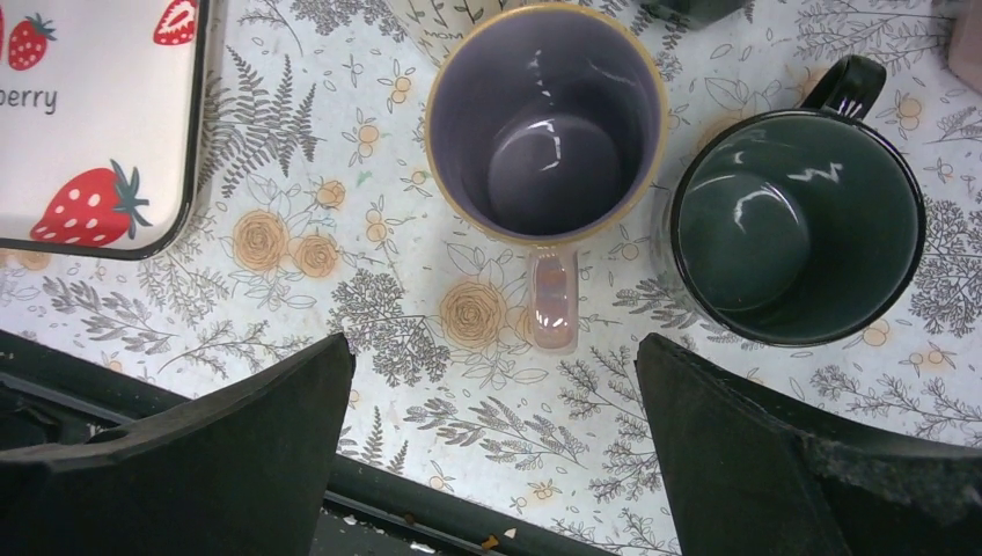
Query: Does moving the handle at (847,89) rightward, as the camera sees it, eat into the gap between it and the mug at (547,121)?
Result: no
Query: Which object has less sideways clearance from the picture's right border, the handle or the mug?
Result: the handle
